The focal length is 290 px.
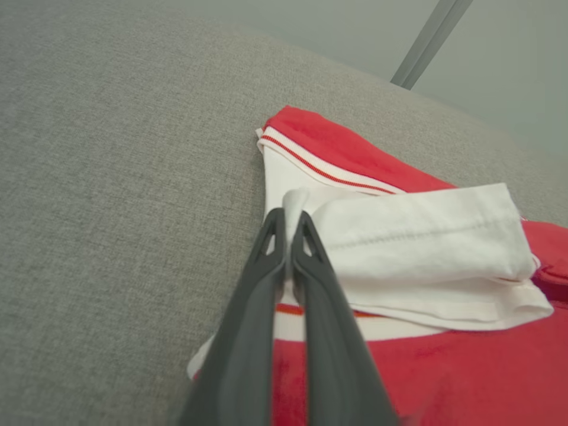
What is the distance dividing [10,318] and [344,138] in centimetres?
17.5

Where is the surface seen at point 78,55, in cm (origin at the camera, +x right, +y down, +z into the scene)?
(-13.5, -10.3, 17.9)

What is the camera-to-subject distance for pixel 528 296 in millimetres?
141

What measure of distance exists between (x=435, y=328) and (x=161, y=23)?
30.1 centimetres

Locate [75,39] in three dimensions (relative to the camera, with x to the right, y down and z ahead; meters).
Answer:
(-0.146, -0.121, 0.188)

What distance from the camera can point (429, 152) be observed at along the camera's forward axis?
23.8cm

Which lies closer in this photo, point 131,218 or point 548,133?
point 131,218

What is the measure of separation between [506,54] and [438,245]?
0.71m

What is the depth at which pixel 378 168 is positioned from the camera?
18.0 centimetres

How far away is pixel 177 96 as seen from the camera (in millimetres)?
181

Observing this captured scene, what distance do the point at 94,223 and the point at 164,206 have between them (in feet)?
0.10

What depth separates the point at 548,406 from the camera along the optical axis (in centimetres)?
13.4

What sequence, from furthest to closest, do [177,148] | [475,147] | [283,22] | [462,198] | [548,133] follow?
[548,133] > [283,22] > [475,147] > [177,148] > [462,198]

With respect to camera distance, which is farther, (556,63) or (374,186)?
(556,63)

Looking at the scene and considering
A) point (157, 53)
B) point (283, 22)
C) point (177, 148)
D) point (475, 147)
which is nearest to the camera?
point (177, 148)

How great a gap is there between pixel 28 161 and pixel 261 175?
111 millimetres

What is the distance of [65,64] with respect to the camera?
170 millimetres

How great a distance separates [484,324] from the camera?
0.465 ft

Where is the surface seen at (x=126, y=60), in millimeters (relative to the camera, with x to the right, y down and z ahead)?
(-109, -106, 190)

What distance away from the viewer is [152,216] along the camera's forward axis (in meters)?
0.13

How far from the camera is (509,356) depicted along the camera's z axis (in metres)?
0.14

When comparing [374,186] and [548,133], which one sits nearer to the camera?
[374,186]

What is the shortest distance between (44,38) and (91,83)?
0.207ft
